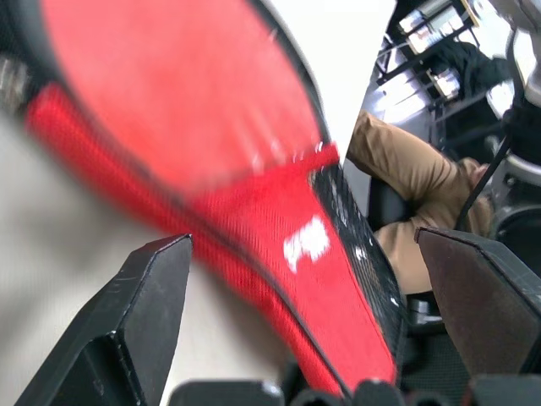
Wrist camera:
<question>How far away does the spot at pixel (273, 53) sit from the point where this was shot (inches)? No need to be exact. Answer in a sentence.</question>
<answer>The spot at pixel (273, 53) sits 8 inches from the camera.</answer>
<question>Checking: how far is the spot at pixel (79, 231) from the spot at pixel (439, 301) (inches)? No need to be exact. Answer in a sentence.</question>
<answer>The segment joining the spot at pixel (79, 231) and the spot at pixel (439, 301) has a length of 5 inches.</answer>
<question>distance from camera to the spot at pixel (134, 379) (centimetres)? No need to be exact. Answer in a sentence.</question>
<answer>Measured from the camera, the spot at pixel (134, 379) is 6 centimetres away.</answer>
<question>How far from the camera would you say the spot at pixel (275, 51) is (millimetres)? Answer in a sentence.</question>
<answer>From where the picture was taken, the spot at pixel (275, 51) is about 208 millimetres away.</answer>
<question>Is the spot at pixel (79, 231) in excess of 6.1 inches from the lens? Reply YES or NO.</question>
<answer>NO.</answer>
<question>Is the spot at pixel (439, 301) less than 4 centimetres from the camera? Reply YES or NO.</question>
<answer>NO.</answer>
